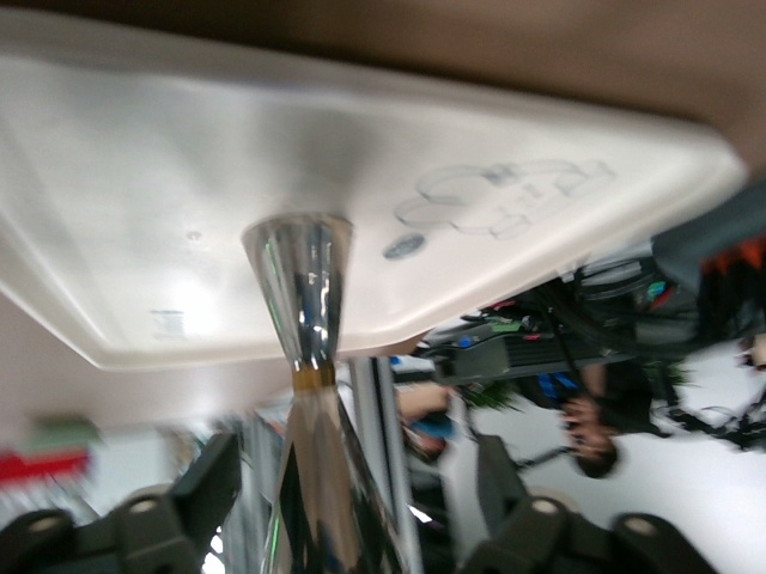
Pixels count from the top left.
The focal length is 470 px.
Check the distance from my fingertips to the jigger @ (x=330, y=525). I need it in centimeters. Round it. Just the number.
4
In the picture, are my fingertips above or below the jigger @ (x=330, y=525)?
above
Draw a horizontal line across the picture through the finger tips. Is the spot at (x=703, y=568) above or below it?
below
